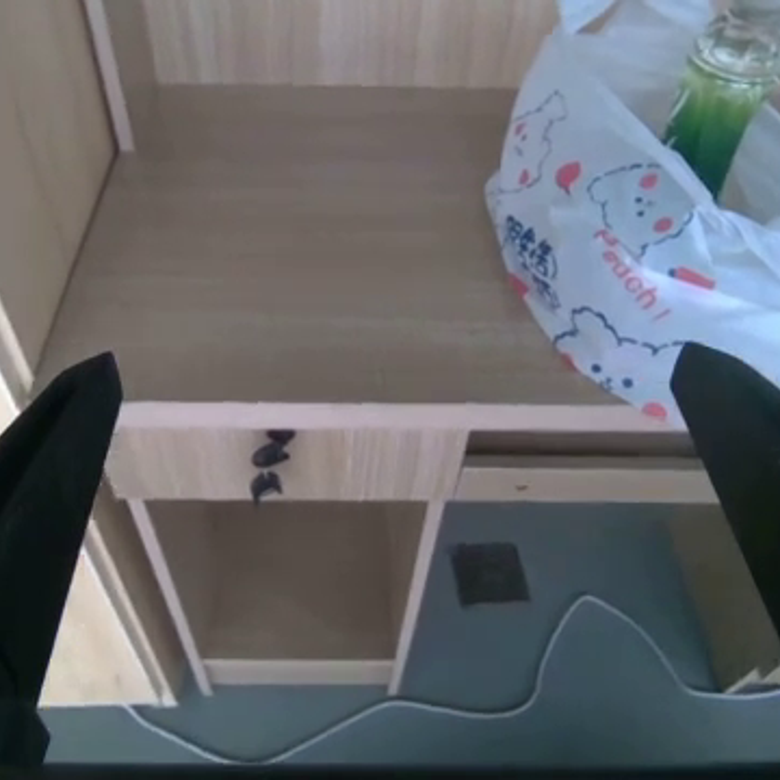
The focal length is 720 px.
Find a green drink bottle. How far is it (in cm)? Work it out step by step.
Location: (739, 61)
Opposite edges: (689, 64), (762, 103)
Apparent span = √((762 − 689)² + (103 − 64)²) = 83 px
Real span ≈ 5.7 cm
Depth = focal length × real span ÷ apparent span = 720 × 5.7 ÷ 83 = 49.4 cm
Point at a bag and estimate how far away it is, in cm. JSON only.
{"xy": [653, 271], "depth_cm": 43.7}
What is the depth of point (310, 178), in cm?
64.9
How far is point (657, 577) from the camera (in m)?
1.15
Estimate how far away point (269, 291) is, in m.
0.56
